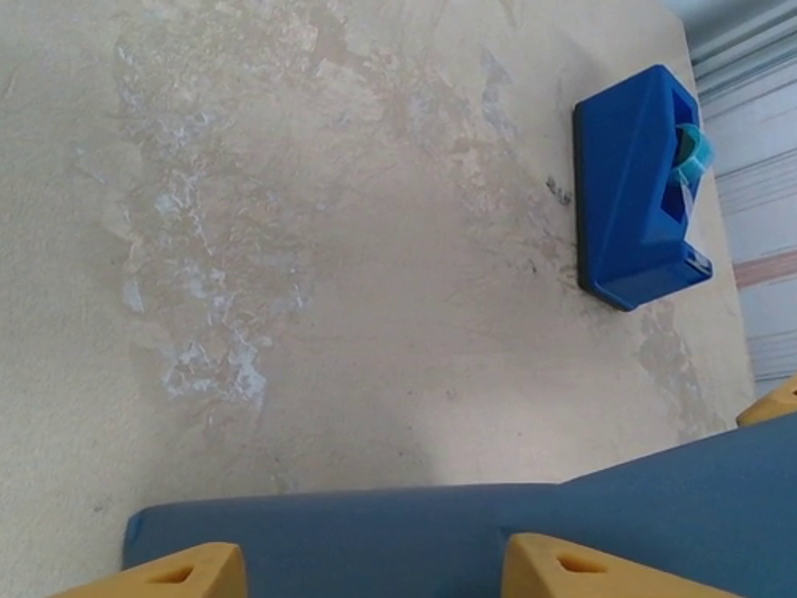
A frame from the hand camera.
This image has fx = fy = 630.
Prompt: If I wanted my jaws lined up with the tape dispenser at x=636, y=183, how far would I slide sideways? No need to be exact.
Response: Right: 0.17 m.

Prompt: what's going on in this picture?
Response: a gripper with yellow-orange parts is over a worn, light-coloured surface, with a blue tape dispenser near the upper right and a wide blue shape along the bottom.

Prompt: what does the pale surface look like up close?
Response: it's worn and blotchy, with flaky, peeling-looking patches.

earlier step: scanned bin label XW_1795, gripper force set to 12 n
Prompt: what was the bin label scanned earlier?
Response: XW_1795

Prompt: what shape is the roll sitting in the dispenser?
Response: round, like a ring

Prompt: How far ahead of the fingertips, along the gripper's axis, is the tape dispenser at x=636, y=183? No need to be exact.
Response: 0.34 m.

